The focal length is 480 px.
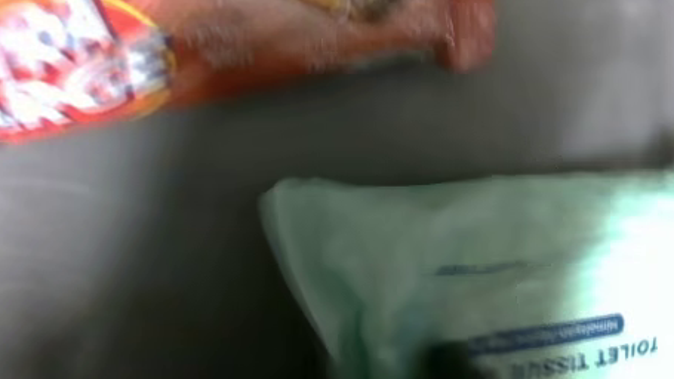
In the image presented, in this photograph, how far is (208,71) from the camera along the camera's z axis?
72mm

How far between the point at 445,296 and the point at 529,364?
0.019 metres

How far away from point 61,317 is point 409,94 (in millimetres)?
71

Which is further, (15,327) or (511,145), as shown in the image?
(511,145)

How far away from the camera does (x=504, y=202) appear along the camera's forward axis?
0.088m

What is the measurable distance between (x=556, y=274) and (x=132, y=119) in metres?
0.075

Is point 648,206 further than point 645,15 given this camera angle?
No

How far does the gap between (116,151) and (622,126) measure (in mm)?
126

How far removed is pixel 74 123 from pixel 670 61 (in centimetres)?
15.2

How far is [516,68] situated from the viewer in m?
0.107

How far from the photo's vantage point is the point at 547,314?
0.082 meters

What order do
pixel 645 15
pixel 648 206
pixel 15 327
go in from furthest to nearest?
1. pixel 645 15
2. pixel 648 206
3. pixel 15 327

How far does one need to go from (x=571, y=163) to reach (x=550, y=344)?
5.6cm

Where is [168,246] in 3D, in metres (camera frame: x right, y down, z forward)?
(-0.027, 0.009, 0.079)

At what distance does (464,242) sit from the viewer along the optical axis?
8.4cm

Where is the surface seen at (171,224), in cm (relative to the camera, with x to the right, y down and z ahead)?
(-2.6, 0.6, 7.9)

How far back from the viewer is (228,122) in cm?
8.1

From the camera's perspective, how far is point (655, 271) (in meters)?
0.091

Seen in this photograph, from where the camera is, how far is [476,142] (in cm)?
10.5

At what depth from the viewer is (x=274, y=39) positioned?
76mm

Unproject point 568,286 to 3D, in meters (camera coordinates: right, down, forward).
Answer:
(0.042, 0.017, 0.083)

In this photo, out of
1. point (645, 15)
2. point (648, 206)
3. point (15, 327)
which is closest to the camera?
point (15, 327)

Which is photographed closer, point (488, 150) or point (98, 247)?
point (98, 247)
